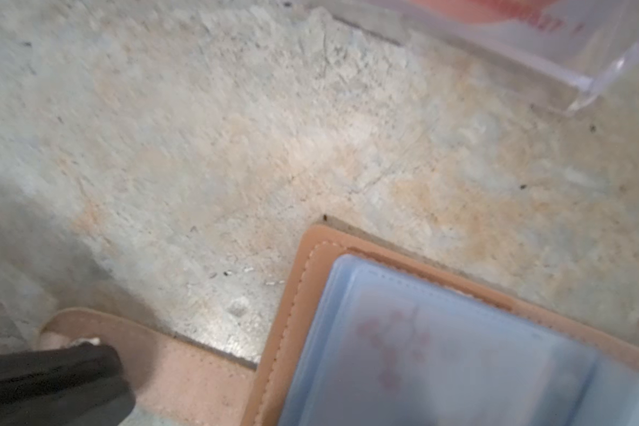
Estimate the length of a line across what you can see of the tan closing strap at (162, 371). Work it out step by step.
Physical size ≈ 6.1 cm
Opposite edges: (46, 323), (245, 405)
Size in pixels = sqrt((245 - 46)^2 + (405 - 323)^2) = 215 px
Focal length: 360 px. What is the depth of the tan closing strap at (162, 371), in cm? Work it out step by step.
Distance = focal length * physical size / size in pixels = 360 * 6.1 / 215 = 10.2 cm
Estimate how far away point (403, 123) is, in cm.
9.4
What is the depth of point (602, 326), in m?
0.099
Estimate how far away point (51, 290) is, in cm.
10.2
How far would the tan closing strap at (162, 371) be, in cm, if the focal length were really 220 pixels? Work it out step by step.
Distance = focal length * physical size / size in pixels = 220 * 6.1 / 215 = 6.2 cm
